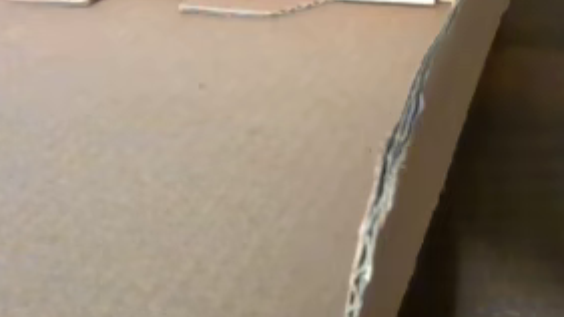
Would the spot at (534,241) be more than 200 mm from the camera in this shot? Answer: No.
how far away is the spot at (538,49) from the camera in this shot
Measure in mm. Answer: 164 mm.
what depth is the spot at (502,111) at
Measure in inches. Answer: 6.5 in.
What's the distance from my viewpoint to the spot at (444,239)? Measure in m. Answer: 0.165 m.
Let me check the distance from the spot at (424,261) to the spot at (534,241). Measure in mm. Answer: 29 mm.
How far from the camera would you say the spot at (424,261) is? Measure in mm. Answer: 166 mm.
